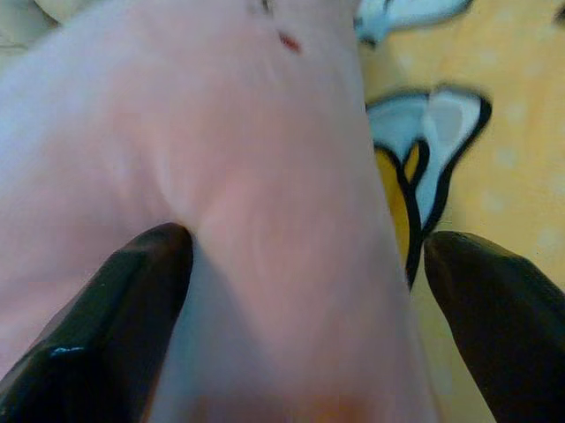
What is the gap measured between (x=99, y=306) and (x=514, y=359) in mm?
77

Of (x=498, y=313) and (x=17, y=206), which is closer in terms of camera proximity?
(x=498, y=313)

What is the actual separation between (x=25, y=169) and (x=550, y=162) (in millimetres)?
197

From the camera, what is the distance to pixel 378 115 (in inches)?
8.07

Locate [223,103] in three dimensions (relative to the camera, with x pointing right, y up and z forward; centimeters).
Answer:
(-1.8, 3.3, 11.3)

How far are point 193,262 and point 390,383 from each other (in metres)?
0.058

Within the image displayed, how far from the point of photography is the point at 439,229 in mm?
163

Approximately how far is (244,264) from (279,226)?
14 mm

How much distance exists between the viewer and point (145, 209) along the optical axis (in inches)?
4.09

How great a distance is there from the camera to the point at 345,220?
4.02 inches

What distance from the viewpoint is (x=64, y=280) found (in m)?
0.094

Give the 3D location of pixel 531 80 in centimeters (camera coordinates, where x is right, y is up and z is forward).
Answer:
(12.2, 6.2, 17.5)

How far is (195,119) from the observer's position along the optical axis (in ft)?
0.353

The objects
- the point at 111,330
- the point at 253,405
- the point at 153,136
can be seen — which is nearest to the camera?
the point at 111,330

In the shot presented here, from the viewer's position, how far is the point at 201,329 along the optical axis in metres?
0.091

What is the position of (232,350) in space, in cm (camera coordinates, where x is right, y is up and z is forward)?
(-1.2, -3.5, 8.8)

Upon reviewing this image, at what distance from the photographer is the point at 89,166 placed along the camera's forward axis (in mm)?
107

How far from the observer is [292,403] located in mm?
83

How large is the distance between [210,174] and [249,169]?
1.1 cm

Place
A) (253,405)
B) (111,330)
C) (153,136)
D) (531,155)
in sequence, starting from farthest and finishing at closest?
(531,155) > (153,136) > (253,405) > (111,330)

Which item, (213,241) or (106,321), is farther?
(213,241)

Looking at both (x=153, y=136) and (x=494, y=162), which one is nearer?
(x=153, y=136)

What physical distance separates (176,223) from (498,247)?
8.3 centimetres
